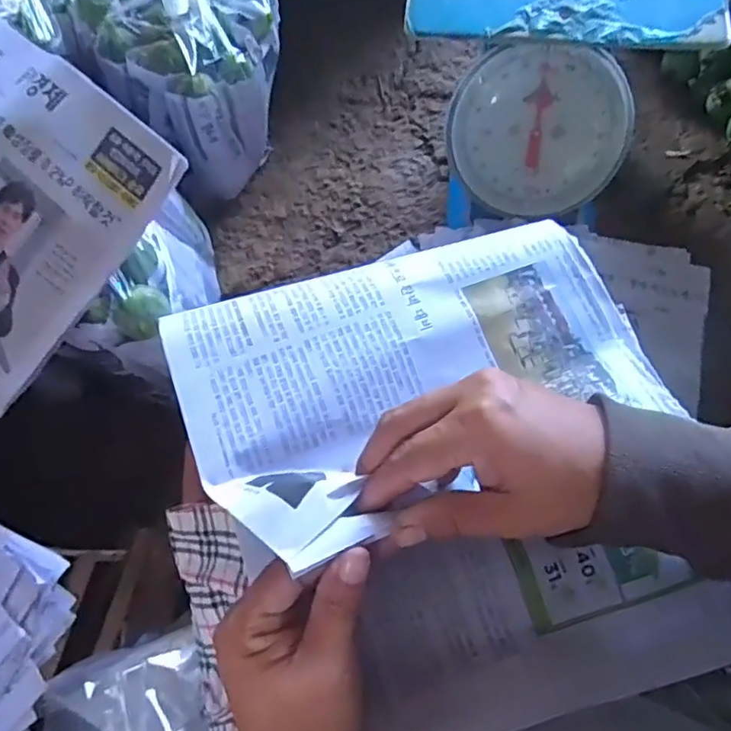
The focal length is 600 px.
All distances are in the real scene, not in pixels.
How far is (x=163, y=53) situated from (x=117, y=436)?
0.432m

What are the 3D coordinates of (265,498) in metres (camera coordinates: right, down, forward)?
(-0.047, 0.064, 0.292)

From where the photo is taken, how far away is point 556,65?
661 millimetres

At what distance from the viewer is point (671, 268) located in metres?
0.756

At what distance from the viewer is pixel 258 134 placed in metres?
0.788

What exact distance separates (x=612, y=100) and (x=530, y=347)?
44.2cm

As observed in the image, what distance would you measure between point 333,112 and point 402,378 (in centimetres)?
65.5

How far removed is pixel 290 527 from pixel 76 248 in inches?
14.54

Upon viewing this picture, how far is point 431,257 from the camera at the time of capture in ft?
1.346

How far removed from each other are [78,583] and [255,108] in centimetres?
56.1

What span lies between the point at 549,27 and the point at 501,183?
20.8cm

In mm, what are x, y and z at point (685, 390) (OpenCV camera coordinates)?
(381, 30, 706)

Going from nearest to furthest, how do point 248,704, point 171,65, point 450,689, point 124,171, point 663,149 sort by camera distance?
point 248,704 → point 450,689 → point 124,171 → point 171,65 → point 663,149

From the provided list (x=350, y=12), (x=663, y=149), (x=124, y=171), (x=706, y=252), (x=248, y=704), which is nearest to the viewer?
(x=248, y=704)

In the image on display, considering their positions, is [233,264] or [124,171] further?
[233,264]

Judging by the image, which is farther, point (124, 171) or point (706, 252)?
point (706, 252)

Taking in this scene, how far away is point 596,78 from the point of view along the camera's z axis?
2.169 feet

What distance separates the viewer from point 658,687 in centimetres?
31.4

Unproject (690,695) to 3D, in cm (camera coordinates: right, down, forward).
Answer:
(17.1, 17.4, 31.6)

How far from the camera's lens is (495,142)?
2.341 feet

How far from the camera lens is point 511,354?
1.251 feet

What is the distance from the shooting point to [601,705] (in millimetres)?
312

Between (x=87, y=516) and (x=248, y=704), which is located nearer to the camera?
(x=248, y=704)
